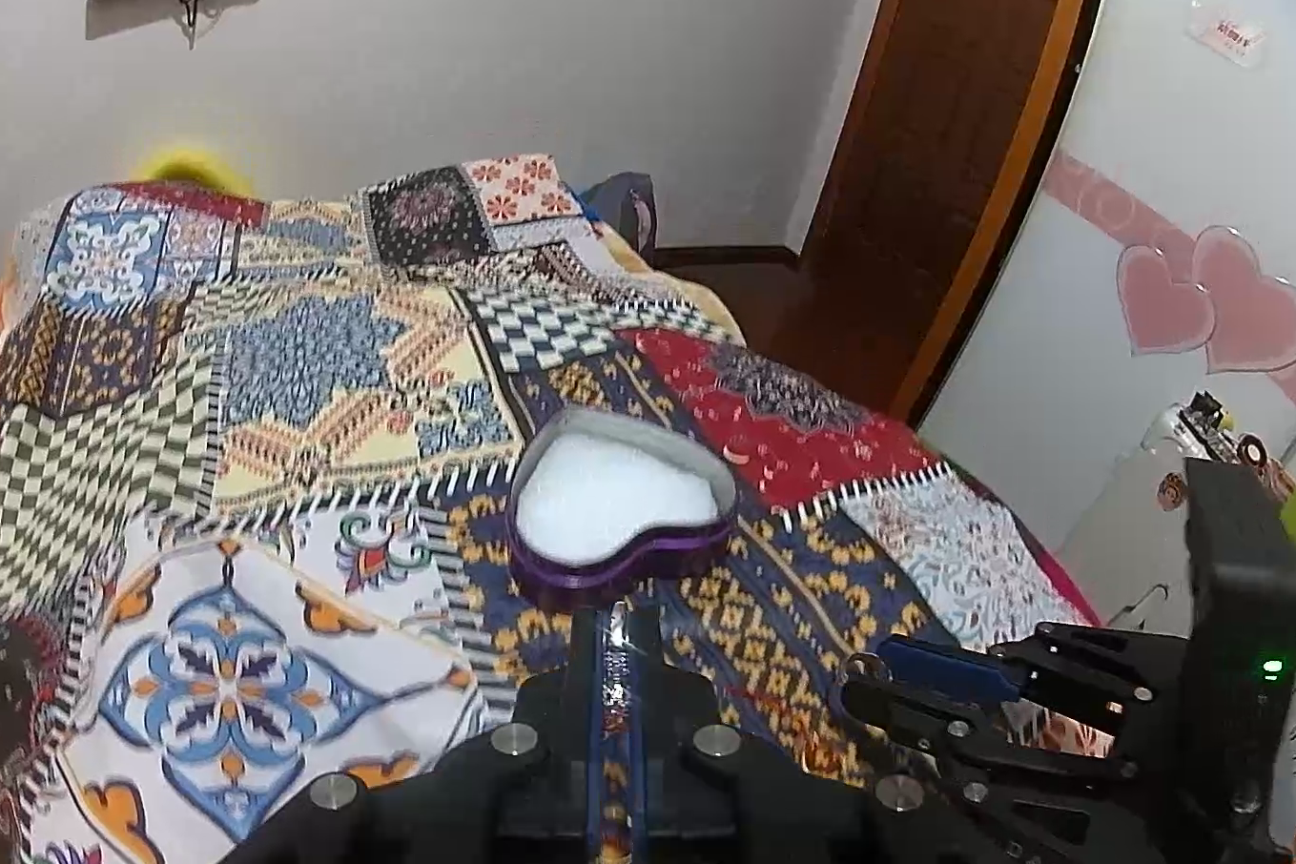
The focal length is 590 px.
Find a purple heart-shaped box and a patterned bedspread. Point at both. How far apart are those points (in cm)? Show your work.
Purple heart-shaped box: pixel (662, 548), depth ≈ 23.4 cm
Patterned bedspread: pixel (254, 428), depth ≈ 28.1 cm
Offset across the image ≈ 22.7 cm
Depth offset = 28.1 - 23.4 = 4.7 cm
Distance = √(offset across the image² + depth offset²) = √(22.7² + 4.7²) = 23.2 cm
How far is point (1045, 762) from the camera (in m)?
0.121
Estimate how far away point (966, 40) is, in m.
1.186
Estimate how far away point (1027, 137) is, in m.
0.754
